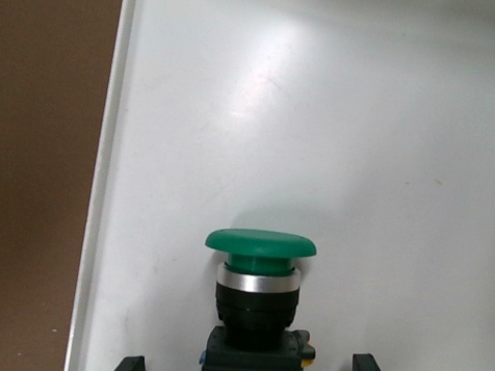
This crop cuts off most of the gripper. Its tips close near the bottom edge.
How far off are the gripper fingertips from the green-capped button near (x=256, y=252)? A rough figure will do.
Something like 6 cm.
